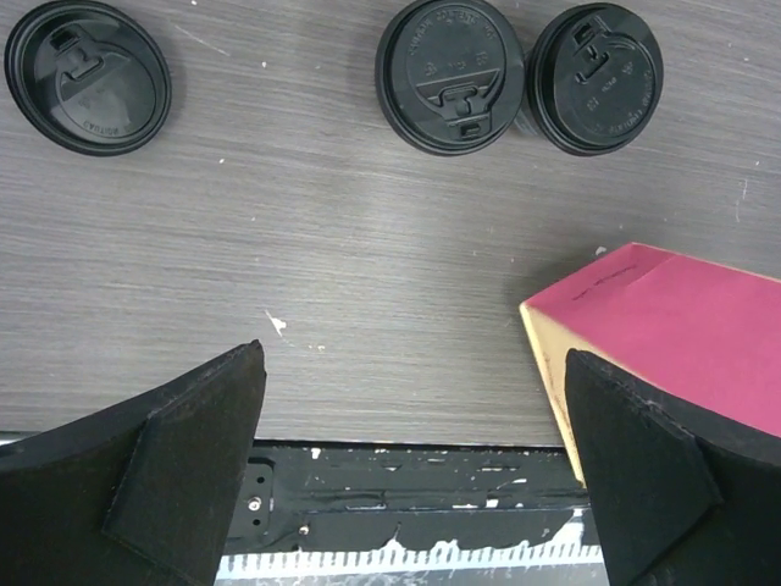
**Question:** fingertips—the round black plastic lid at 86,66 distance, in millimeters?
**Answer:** 326 mm

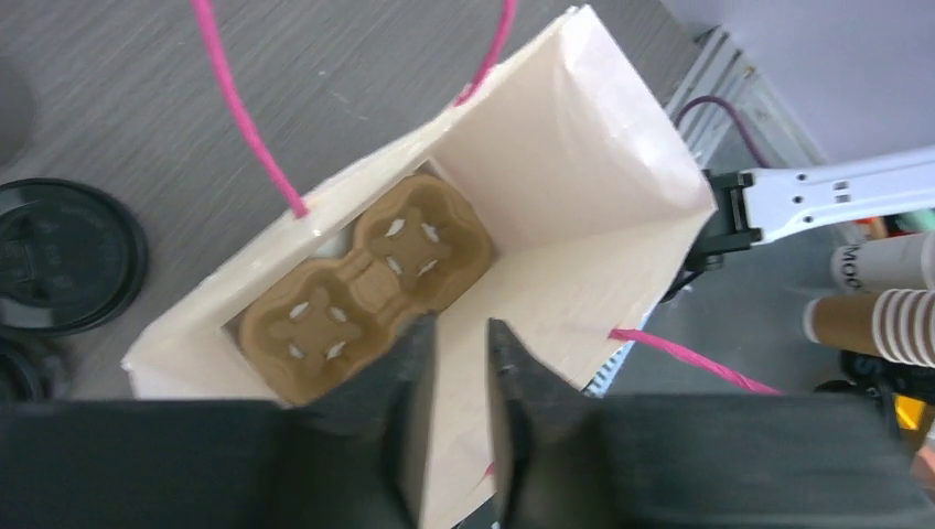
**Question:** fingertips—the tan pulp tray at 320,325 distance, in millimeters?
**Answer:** 286 mm

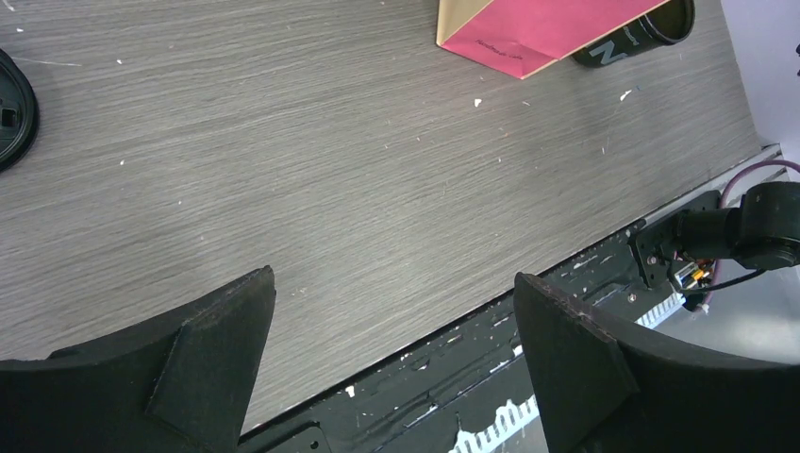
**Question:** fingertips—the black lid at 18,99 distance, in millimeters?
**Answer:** 276 mm

